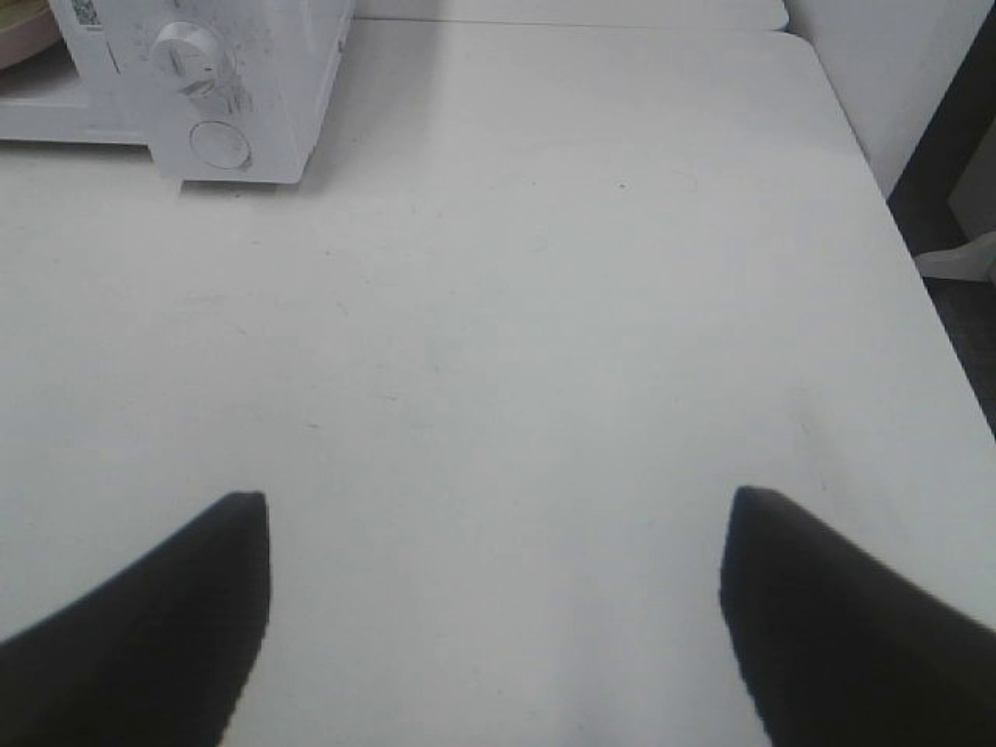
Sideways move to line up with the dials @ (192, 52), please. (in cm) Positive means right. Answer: -15.8
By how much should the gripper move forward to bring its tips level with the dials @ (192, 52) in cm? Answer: 35.4
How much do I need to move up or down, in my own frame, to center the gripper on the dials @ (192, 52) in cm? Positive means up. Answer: 6.8
